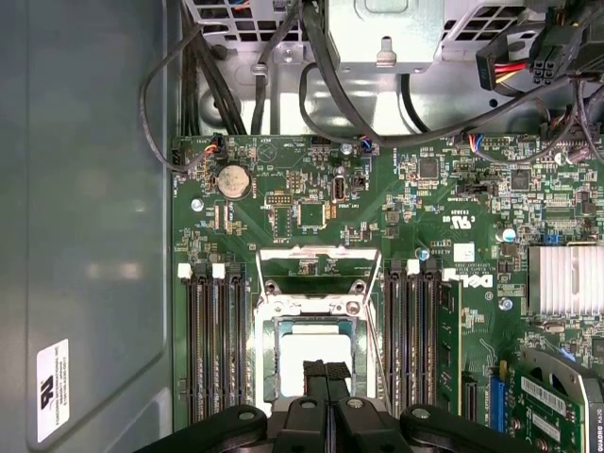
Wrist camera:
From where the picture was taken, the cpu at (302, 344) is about 23cm away.
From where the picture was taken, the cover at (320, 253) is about 24cm away.
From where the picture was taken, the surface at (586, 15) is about 15cm away.
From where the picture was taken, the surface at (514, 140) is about 23cm away.
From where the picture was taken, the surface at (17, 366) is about 11cm away.
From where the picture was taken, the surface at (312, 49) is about 16cm away.
